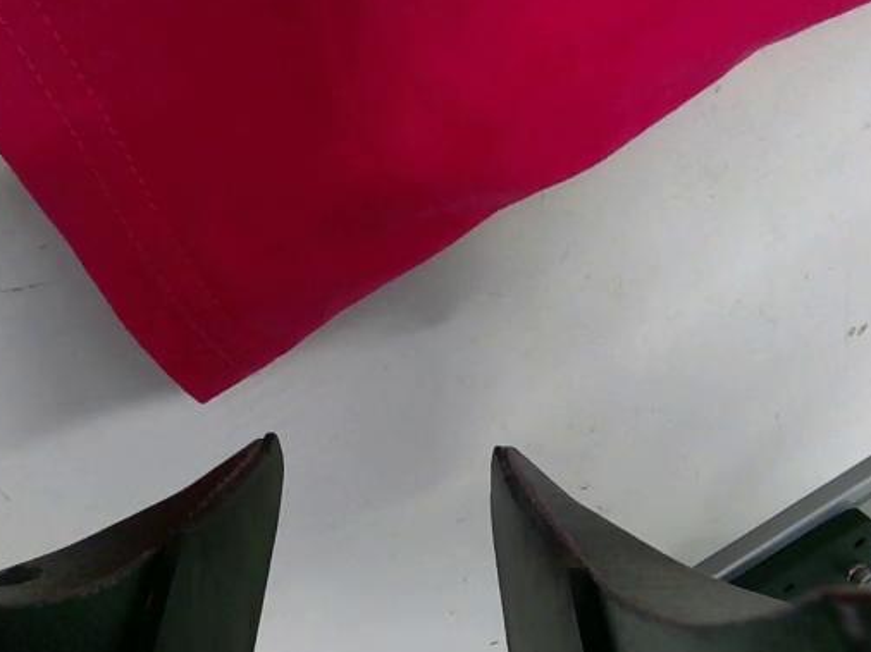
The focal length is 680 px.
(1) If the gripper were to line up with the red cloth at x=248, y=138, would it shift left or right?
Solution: Left
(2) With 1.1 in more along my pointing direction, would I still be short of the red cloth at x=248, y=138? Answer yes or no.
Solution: Yes
